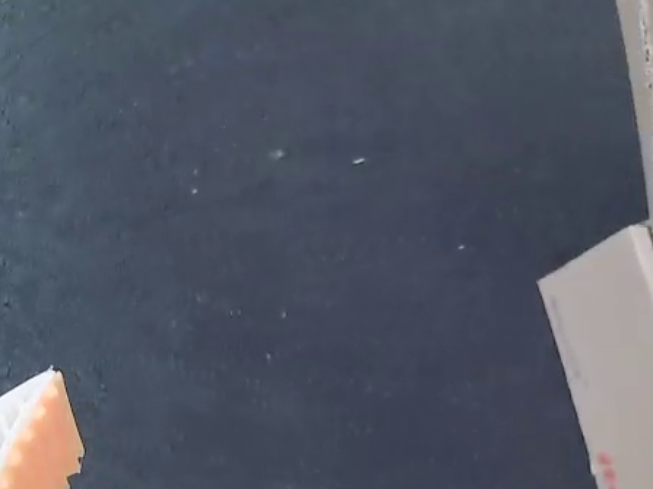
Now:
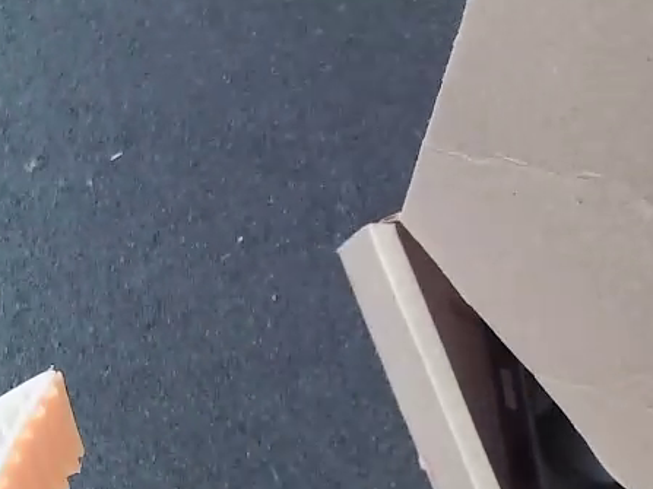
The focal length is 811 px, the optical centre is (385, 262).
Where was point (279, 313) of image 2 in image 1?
[487, 315]
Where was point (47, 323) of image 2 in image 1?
[277, 293]
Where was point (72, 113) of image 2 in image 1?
[321, 118]
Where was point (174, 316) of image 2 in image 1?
[397, 304]
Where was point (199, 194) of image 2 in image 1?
[429, 207]
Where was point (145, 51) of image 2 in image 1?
[390, 81]
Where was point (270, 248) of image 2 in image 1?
[485, 261]
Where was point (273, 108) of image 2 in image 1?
[495, 149]
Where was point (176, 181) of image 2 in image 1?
[410, 193]
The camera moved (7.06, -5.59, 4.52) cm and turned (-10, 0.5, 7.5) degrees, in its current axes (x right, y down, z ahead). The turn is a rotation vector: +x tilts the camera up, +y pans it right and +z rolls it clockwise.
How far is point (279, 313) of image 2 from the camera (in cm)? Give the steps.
In image 1: (487, 315)
Lens distortion: small
Corrected for the turn = (487, 315) rotated by (10, -0.5, -7.5) degrees = (477, 160)
Disparity in x = 477 - 279 = 198 px
Pixels from centre = 477 - 385 = 92 px
Depth = (focal length * move right - pixels from centre * move ahead) / disparity = (811 * 7.06 - 92 * 4.52) / 198 = (5725.66 - 415.84) / 198 = 5309.82 / 198 = 26.8 cm
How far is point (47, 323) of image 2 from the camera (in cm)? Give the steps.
In image 1: (277, 293)
Lens distortion: too large to triangulate
Estimated depth ≈ 25.2 cm
